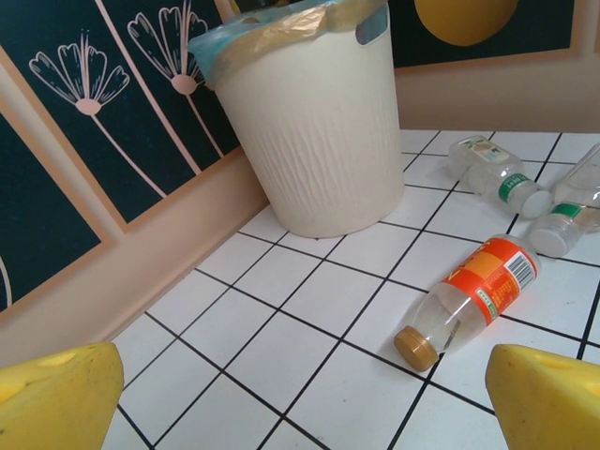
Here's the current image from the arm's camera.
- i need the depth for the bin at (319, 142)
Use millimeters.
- It's roughly 458 mm from the lens.
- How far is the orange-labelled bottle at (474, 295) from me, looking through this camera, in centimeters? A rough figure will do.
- It's roughly 34 cm from the lens.
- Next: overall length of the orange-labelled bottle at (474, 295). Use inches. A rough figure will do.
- close to 6 in
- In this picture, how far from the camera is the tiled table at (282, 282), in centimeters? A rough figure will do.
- About 51 cm from the camera.
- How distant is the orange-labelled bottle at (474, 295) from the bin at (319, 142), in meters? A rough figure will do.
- Best guess: 0.25 m.
